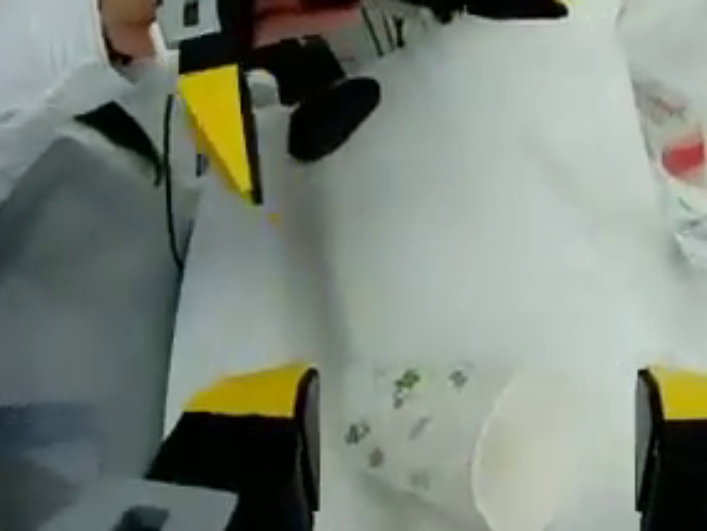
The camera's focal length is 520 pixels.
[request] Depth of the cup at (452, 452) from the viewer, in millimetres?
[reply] 150 mm
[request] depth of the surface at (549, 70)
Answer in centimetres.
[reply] 35.8 cm
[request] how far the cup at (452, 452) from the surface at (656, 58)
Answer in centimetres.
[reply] 13.7 cm
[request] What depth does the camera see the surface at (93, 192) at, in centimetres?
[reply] 45.2 cm
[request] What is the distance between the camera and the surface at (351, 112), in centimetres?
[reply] 44.6 cm
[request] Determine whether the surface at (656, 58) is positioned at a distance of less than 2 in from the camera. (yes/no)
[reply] No
